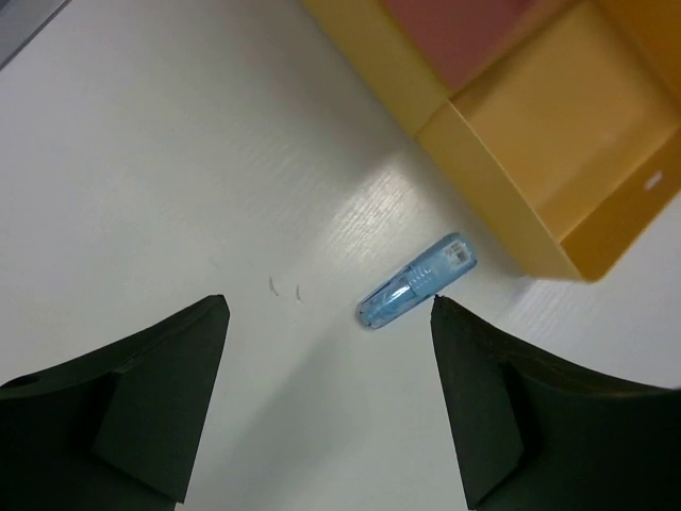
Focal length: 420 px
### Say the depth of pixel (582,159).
29.2 cm

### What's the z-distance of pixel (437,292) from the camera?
27.8 cm

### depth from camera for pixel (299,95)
27.5 cm

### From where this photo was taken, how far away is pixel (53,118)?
25.8 cm

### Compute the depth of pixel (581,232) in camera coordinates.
27.9 cm

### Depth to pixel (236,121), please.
27.0 cm

